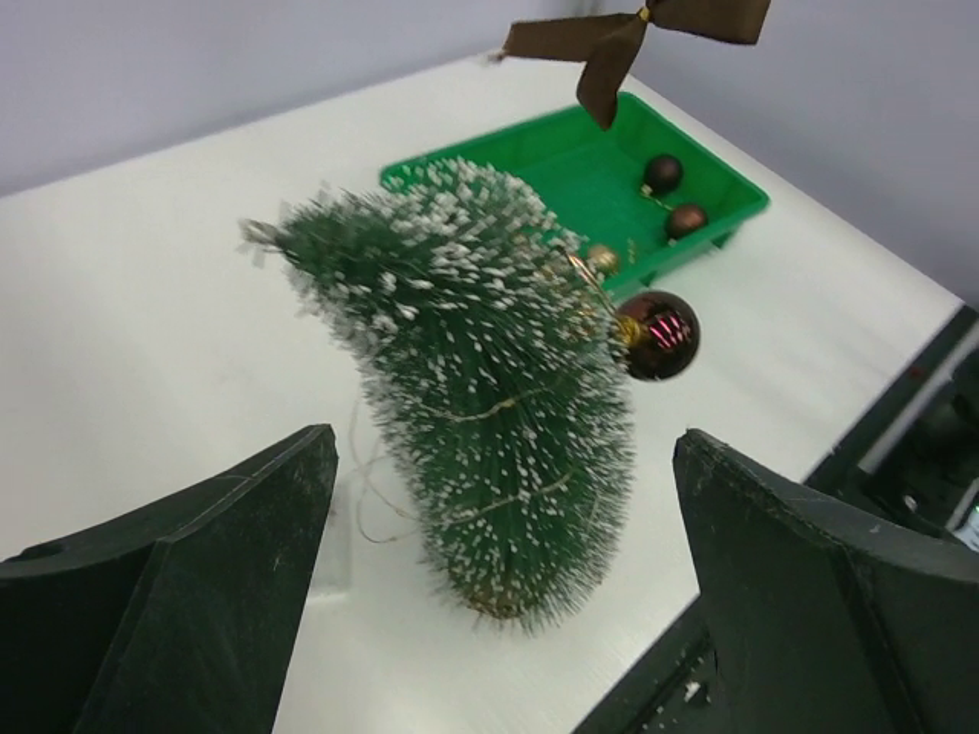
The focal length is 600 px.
is the glossy ball at pixel (x=664, y=172) over 8 centimetres wide Answer: nope
The brown bauble at pixel (x=689, y=217) — depth? Round it. Answer: 66 centimetres
Need depth of the dark red bauble at pixel (x=664, y=335) from the camera. Round it. Answer: 23 centimetres
